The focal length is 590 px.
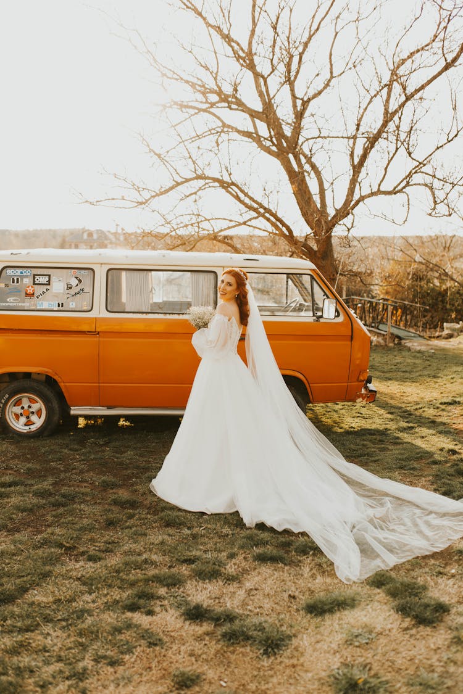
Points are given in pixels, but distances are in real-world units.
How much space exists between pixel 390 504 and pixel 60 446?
12.7 feet

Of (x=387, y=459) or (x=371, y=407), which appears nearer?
(x=387, y=459)

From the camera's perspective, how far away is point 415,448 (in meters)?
7.20

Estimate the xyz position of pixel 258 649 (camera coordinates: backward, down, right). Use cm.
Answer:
(-312, 160, 14)

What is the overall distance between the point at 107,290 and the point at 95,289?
0.14 metres

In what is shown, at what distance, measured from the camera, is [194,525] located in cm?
472

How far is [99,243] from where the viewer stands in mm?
20969

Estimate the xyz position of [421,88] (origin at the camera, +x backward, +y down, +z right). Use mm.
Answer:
(-11438, -5028, 3690)

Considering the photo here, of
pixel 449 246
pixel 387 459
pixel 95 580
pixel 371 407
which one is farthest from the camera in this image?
pixel 449 246

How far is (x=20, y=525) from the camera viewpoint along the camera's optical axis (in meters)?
4.70

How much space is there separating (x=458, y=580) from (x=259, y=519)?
1.53 meters

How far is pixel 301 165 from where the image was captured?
40.0ft

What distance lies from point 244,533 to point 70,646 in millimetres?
1730

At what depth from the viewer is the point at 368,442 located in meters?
7.52

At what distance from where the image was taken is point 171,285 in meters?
7.13

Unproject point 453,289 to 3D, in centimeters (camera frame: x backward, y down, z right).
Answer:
(-2305, -225, 869)

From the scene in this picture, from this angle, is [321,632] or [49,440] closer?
[321,632]

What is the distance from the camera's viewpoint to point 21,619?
3355 mm

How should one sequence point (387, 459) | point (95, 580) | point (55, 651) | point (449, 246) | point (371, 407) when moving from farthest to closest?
point (449, 246) > point (371, 407) > point (387, 459) > point (95, 580) > point (55, 651)

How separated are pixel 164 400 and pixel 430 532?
11.8ft

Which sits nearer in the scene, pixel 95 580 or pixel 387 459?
pixel 95 580

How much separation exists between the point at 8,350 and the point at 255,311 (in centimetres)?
311

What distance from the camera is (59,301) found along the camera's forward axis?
698 cm
